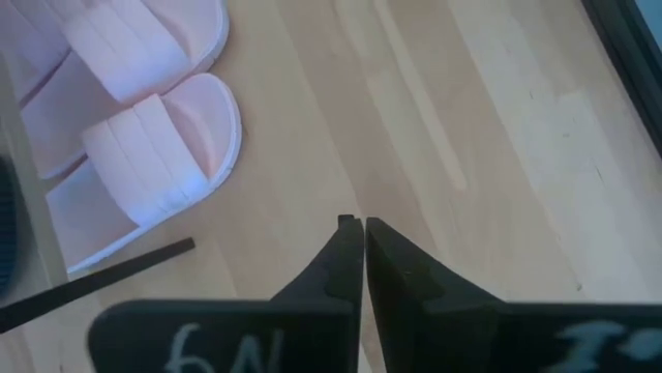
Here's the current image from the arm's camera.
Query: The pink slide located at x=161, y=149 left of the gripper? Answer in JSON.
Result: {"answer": true}
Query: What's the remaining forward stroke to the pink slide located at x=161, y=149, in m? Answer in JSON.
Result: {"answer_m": 0.181}
